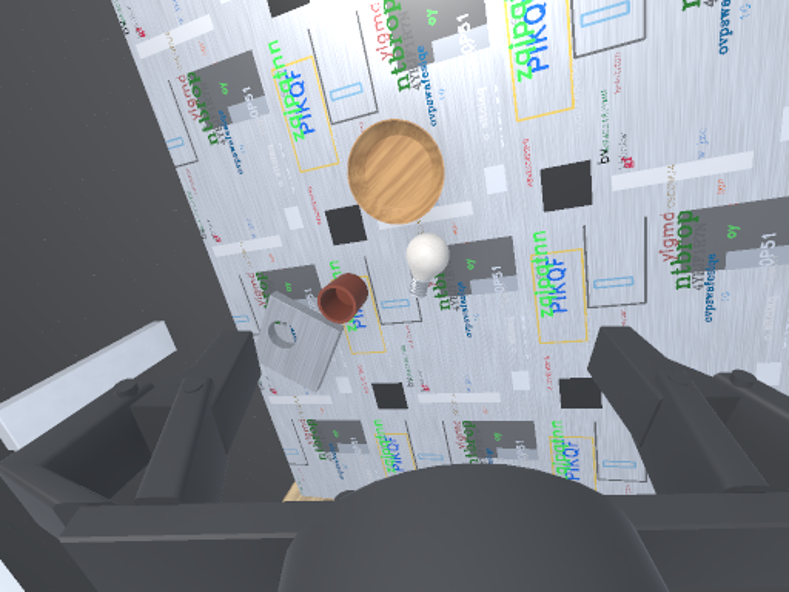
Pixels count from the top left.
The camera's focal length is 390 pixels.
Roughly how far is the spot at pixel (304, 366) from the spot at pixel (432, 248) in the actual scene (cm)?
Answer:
21
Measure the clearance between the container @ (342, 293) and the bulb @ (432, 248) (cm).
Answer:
5
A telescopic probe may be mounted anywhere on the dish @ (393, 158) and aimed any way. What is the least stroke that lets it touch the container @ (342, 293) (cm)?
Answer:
7
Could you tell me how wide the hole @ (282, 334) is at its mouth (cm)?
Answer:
3
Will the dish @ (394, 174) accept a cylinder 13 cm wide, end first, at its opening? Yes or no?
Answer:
No.
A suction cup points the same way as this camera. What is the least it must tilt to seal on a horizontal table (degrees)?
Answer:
28
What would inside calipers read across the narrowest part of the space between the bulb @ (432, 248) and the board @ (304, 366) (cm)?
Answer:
9
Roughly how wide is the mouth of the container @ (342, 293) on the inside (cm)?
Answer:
3
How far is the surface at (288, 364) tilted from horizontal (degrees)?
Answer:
0
